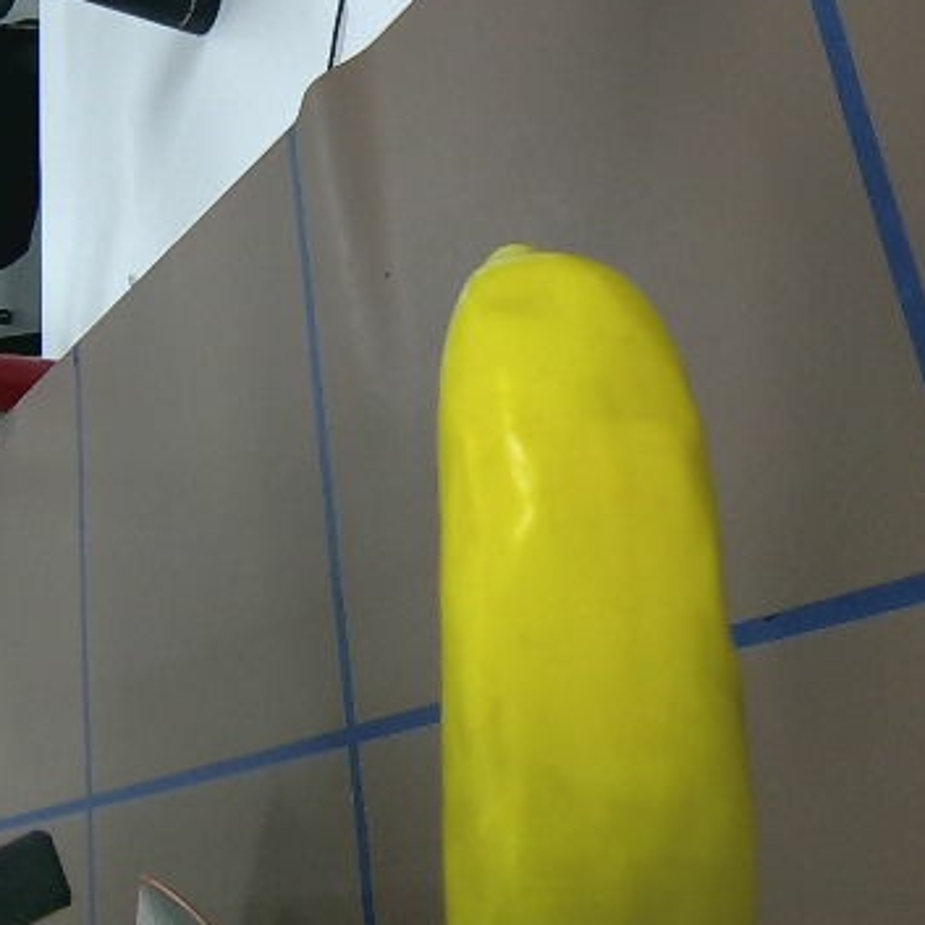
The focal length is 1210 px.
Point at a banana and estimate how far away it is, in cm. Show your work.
Pixel: (598, 782)
Endpoints: (444, 634), (727, 629)
Size in the image = √((727 − 444)² + (634 − 629)²) = 283 px
Real size ≈ 2.7 cm
Distance = focal length × real size / size in the image = 1210 × 2.7 / 283 = 11.5 cm
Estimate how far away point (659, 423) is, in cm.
12.1
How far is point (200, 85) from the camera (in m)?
1.21
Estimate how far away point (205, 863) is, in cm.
81.2
